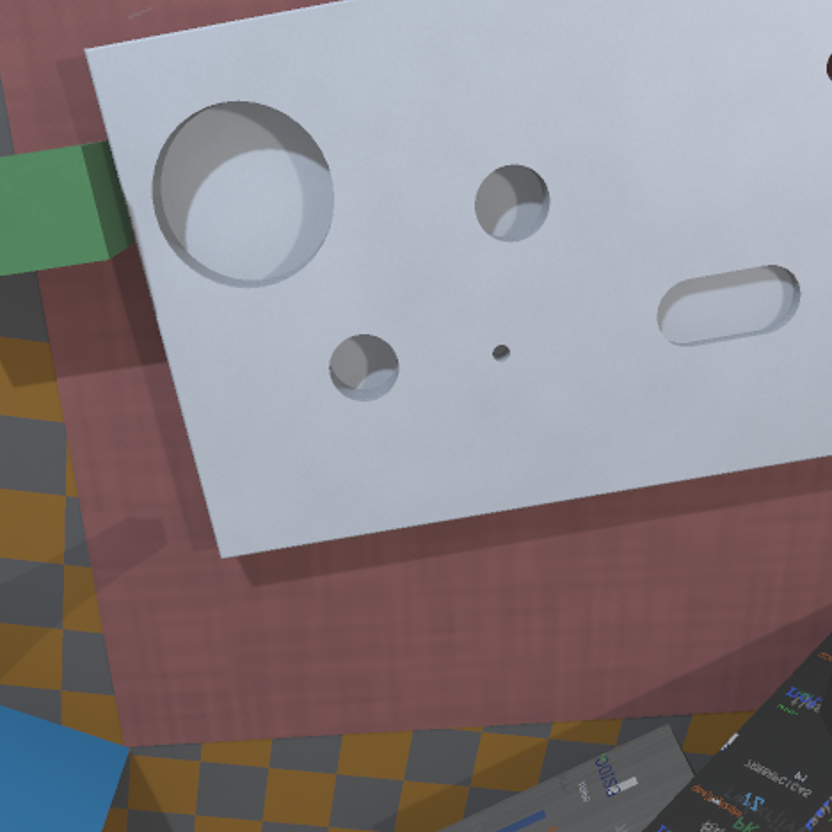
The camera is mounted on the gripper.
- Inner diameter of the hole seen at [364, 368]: 1.6 cm
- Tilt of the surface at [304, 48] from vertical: 90°
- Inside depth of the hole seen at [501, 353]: 0.6 cm
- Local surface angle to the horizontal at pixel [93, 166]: 89°
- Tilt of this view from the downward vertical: 19°
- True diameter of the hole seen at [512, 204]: 1.6 cm
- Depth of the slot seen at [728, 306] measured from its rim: 0.4 cm
